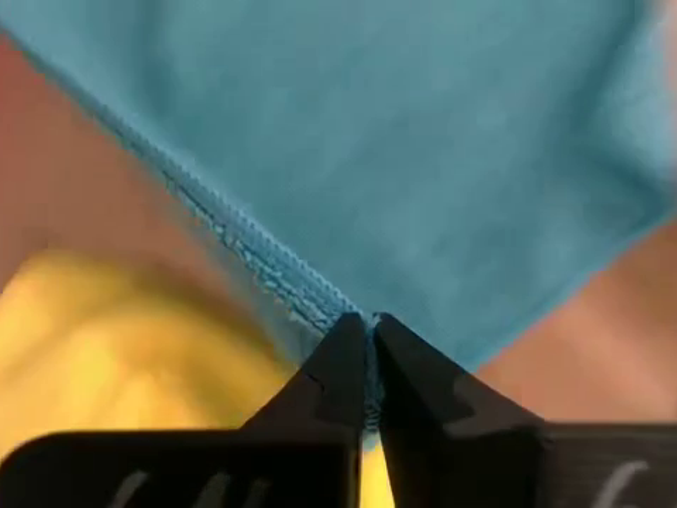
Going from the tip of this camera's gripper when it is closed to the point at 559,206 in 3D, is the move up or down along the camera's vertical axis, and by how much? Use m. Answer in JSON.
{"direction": "up", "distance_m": 0.038}

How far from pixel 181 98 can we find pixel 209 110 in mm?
16

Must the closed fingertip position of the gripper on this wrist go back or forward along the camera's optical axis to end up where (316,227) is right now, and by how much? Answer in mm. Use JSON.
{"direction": "forward", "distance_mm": 87}

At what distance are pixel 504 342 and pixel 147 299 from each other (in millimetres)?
154

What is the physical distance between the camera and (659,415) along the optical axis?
0.172m

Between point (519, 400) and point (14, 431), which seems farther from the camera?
point (14, 431)

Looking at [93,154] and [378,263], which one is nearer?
[378,263]

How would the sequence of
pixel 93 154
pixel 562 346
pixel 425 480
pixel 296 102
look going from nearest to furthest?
pixel 425 480, pixel 562 346, pixel 296 102, pixel 93 154

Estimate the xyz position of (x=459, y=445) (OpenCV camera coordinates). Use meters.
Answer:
(0.014, 0.022, 0.052)

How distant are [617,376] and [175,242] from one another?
0.645ft

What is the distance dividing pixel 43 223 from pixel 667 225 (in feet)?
0.941

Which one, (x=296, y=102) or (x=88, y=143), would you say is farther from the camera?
(x=88, y=143)

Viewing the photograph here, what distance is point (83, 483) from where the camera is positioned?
1.40 inches

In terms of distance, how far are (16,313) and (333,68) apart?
18.4 centimetres

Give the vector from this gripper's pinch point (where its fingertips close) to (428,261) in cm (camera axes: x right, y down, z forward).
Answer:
(2.9, -1.6, 7.9)

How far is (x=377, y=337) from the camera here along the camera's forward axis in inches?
3.61

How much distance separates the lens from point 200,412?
18.5 cm

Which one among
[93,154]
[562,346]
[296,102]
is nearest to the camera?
[562,346]

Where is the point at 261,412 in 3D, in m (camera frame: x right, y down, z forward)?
(-0.011, 0.022, 0.063)

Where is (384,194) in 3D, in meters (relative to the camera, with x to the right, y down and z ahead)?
(0.019, -0.025, 0.193)

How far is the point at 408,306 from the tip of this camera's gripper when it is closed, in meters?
0.083

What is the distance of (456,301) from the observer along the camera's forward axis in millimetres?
186

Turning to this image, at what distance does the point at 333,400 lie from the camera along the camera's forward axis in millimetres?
65

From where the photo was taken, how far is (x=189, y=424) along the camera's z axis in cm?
18.3

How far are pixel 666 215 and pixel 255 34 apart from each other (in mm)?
183

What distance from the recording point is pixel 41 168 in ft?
0.778

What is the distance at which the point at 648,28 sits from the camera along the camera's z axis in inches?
6.90
